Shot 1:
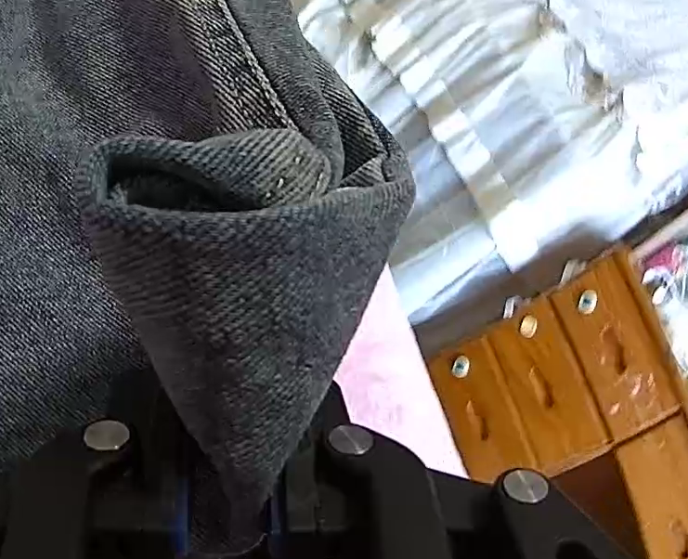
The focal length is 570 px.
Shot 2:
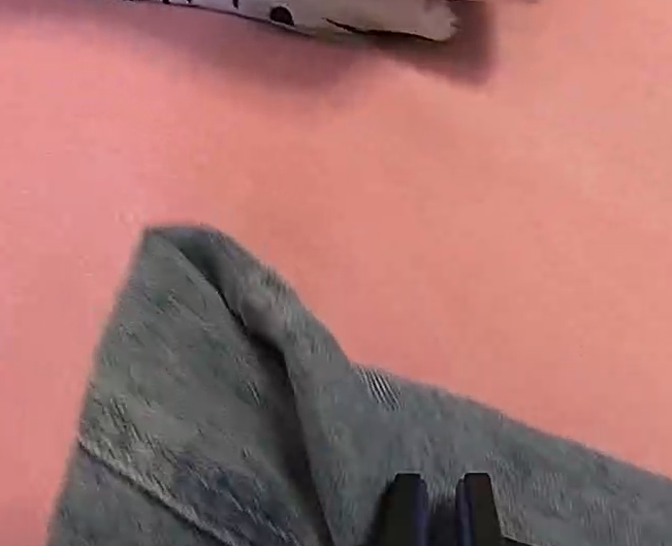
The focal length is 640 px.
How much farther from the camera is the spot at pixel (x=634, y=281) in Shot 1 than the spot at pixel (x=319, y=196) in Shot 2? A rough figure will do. 0.88 meters
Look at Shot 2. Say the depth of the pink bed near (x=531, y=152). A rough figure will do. roughly 0.19 meters
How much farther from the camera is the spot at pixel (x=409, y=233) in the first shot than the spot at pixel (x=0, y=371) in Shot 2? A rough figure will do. 1.07 meters
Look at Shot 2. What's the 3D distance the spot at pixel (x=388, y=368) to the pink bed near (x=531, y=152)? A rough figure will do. roughly 0.09 meters
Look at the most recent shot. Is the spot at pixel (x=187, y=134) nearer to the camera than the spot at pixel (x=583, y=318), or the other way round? the spot at pixel (x=583, y=318)
